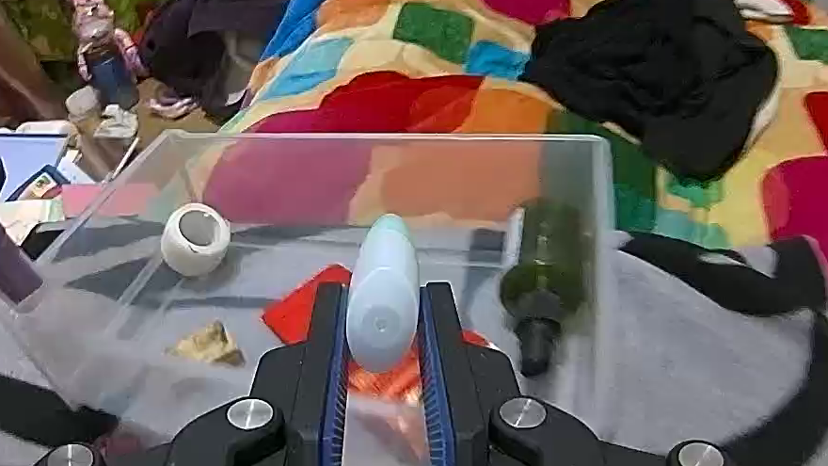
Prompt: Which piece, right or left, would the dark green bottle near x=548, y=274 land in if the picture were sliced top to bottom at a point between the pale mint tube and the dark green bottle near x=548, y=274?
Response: Right

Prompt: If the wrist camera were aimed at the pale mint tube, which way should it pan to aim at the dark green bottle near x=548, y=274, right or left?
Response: Right

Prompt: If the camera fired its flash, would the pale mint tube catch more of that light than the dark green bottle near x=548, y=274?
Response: Yes

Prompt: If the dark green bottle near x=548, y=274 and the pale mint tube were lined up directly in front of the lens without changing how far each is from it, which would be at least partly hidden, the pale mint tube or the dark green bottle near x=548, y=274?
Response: The dark green bottle

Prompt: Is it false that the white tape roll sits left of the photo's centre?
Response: No

